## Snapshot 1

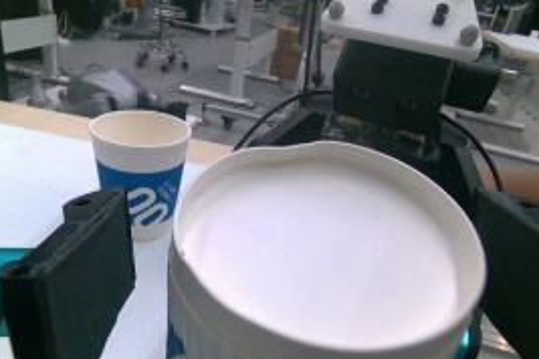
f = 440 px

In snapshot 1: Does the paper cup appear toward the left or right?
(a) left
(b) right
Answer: (a) left
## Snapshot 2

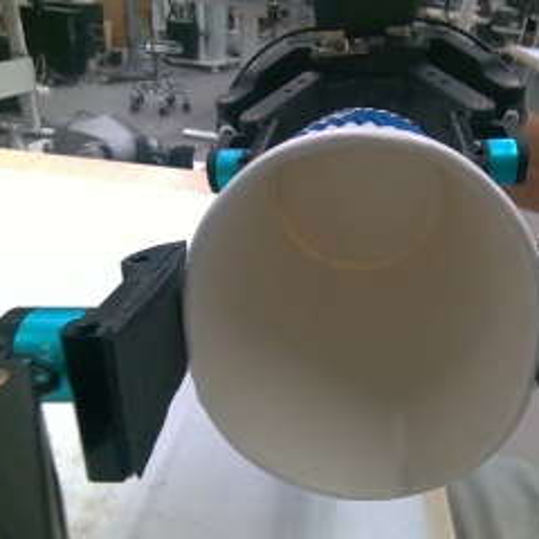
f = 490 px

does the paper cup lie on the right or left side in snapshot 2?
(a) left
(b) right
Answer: (b) right
